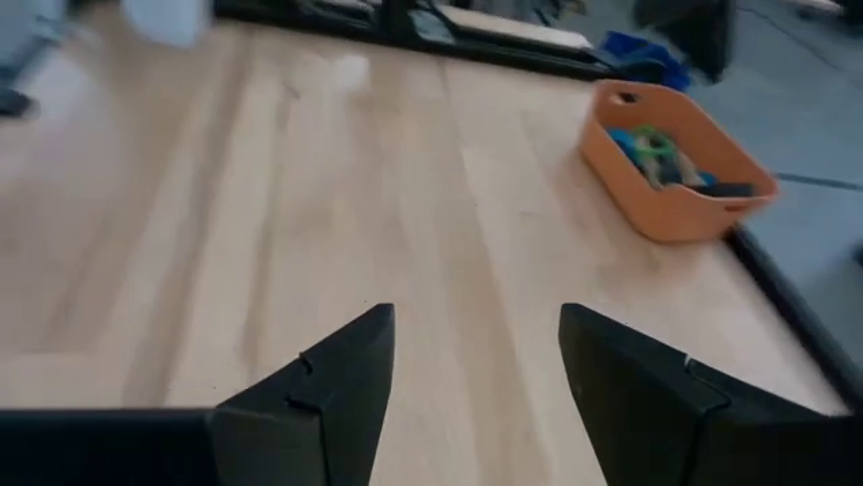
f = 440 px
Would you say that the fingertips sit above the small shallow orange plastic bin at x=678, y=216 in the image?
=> no
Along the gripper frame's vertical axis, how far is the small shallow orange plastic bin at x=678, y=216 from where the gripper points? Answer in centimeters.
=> 6.8 cm down
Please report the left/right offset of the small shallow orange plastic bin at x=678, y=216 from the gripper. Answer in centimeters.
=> 23.0 cm right
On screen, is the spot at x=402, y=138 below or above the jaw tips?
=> above
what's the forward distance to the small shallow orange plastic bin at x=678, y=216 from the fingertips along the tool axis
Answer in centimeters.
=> roughly 31.6 cm
